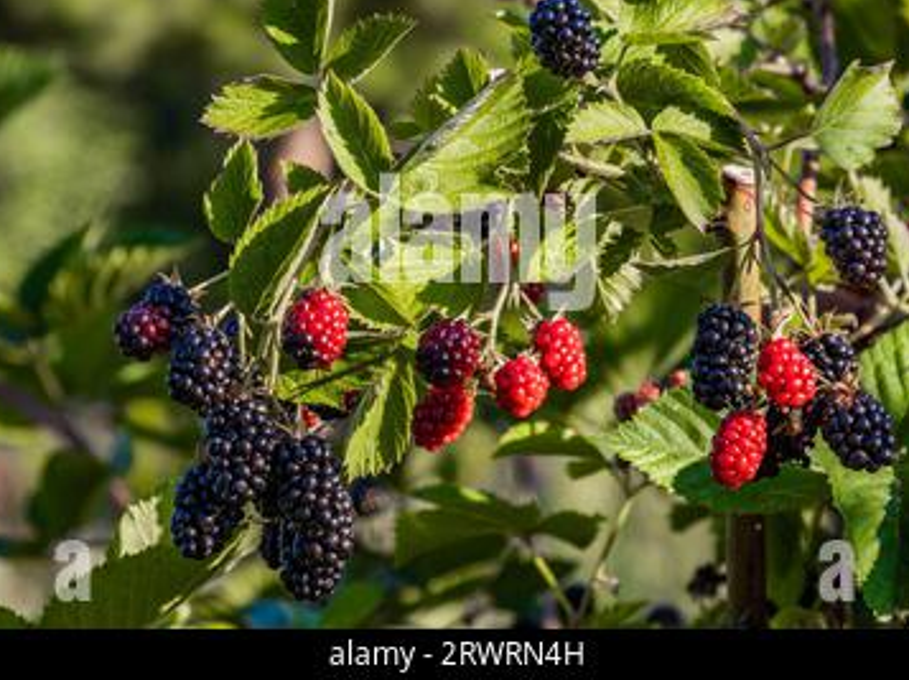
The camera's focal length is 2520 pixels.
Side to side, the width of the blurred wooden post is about 1.1 cm.
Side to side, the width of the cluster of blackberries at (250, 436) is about 4.4 cm.
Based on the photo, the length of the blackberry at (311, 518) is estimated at 3.7 cm.
